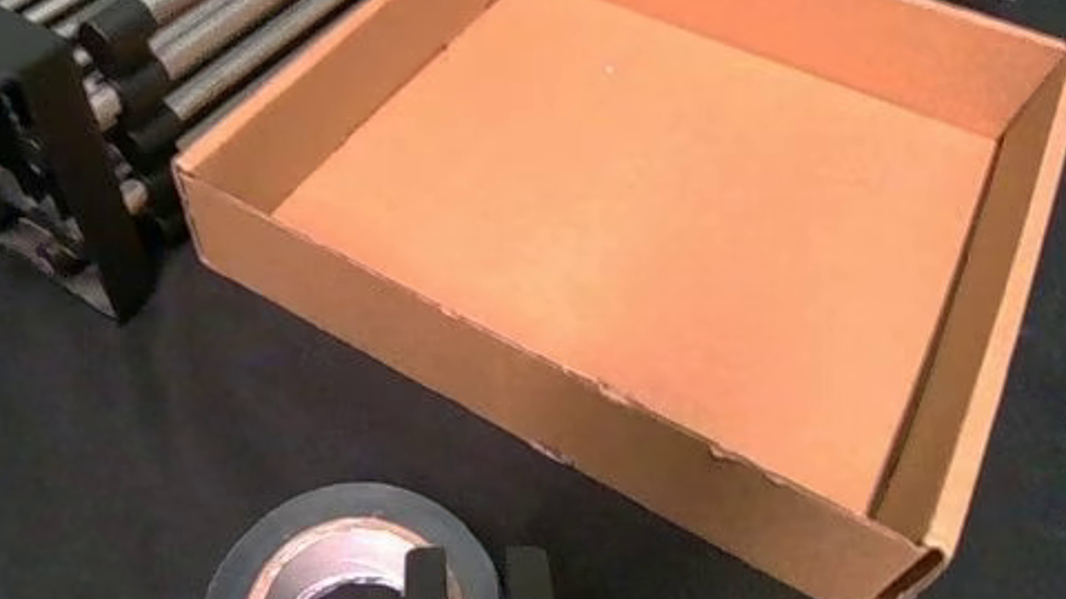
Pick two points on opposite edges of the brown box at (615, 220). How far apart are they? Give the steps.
True size ~ 20.3 cm
Edges: (245, 102), (1011, 348)
Apparent size = sqrt((1011 - 245)**2 + (348 - 102)**2) = 805 px
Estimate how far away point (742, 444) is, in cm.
22.8
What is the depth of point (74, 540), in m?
0.209
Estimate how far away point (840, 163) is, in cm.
29.8
